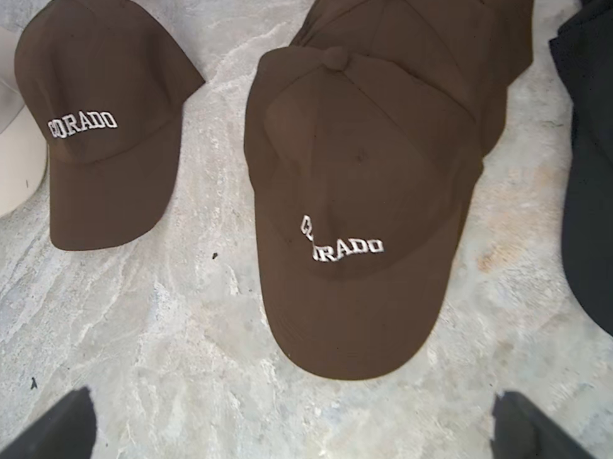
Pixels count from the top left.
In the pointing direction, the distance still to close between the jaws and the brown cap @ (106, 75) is 31.4 cm.
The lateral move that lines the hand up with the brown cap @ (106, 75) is 17.6 cm left.
